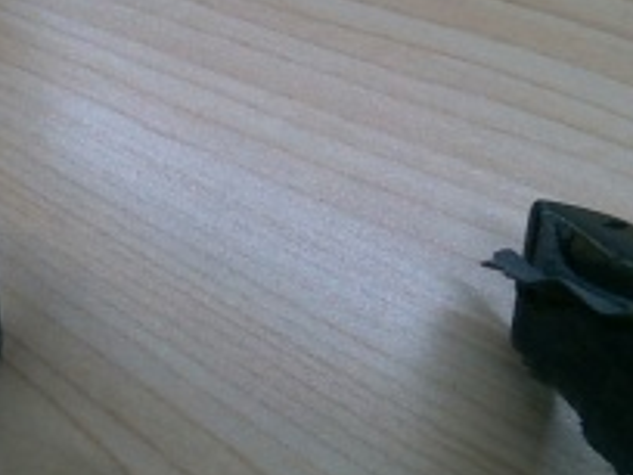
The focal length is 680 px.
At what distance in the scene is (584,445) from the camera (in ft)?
0.340

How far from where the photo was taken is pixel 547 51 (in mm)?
136

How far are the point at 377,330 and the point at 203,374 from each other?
2.7 centimetres

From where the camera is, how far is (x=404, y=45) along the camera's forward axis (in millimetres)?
132

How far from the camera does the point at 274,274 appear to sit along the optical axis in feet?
0.353

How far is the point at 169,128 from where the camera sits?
0.381 ft

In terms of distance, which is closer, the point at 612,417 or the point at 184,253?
the point at 612,417

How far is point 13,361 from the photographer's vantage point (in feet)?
0.311

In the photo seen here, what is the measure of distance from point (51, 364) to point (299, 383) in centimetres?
3.6

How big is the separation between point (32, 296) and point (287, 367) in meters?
0.040

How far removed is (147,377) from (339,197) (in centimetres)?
4.3

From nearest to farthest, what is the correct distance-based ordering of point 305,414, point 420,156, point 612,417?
1. point 612,417
2. point 305,414
3. point 420,156

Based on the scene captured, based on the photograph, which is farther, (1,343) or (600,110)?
(600,110)

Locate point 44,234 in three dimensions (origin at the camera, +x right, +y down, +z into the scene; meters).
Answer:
(-0.044, 0.000, 0.104)

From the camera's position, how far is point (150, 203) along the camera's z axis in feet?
0.359

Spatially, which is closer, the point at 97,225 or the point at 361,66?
the point at 97,225

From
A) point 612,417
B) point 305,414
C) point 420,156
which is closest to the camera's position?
point 612,417

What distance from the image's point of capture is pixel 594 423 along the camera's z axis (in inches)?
3.18

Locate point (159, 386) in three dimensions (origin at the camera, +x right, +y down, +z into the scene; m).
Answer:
(-0.023, 0.022, 0.097)

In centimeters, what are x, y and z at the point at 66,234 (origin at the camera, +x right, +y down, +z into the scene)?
(-4.0, 0.0, 10.5)

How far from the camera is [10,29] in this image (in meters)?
0.121

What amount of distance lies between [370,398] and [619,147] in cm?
6.5
